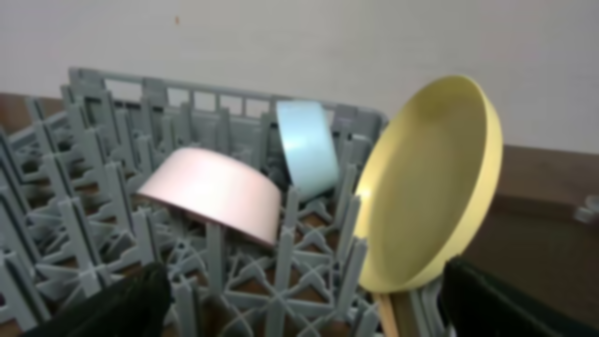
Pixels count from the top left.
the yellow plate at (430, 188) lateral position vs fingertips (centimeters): 10.7 to the right
